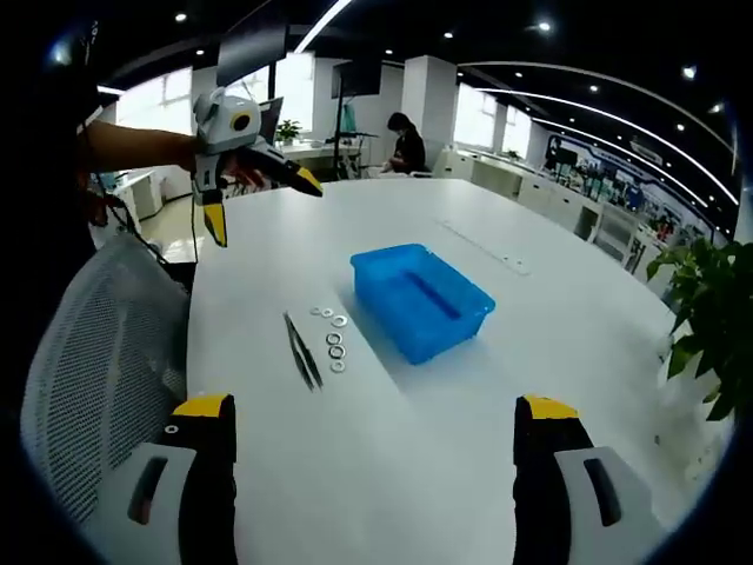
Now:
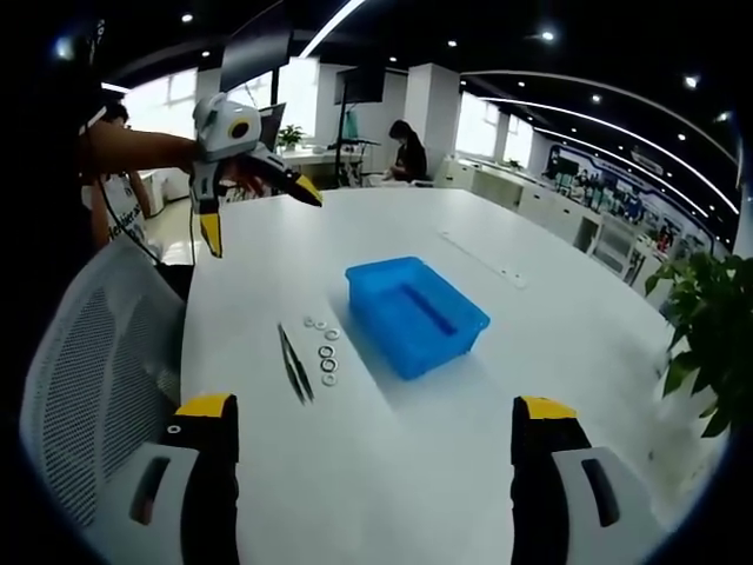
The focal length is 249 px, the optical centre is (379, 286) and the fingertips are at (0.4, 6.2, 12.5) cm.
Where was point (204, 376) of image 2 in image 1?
[209, 369]
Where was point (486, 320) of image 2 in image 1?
[491, 304]
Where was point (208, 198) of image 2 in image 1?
[211, 189]
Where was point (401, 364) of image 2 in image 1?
[409, 348]
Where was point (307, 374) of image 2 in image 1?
[315, 361]
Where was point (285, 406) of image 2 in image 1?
[292, 394]
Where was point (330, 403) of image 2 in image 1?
[337, 390]
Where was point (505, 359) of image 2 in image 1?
[510, 343]
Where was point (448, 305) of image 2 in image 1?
[454, 290]
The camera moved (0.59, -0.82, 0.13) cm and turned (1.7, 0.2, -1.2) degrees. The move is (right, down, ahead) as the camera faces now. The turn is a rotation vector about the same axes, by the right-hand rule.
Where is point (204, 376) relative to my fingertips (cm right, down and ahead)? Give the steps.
Match in image 1: (209, 369)
Lens distortion: too large to triangulate
Depth ≈ 22.1 cm
Right of the camera ≈ -20.2 cm
Down from the camera ≈ 10.3 cm
From the fingertips = (right, down, depth) - fingertips = (-20.2, 10.3, 22.1) - (0.4, 6.2, 12.5) = (-20.6, 4.1, 9.6) cm
Between the fingers? no
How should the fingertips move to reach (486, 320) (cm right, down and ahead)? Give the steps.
Match in image 1: (491, 304)
Lens distortion: small
Without the rotation = (491, 304) rotated by (-1.7, -0.2, 1.2) degrees = (490, 314)
Disparity in y = 314 - 320 = -6 px, too small to triangulate
Depth ≈ 27.7 cm
Right of the camera ≈ 12.8 cm
Down from the camera ≈ 4.0 cm
From the fingertips = (right, down, depth) - fingertips = (12.8, 4.0, 27.7) - (0.4, 6.2, 12.5) = (12.4, -2.2, 15.2) cm
Between the fingers? no
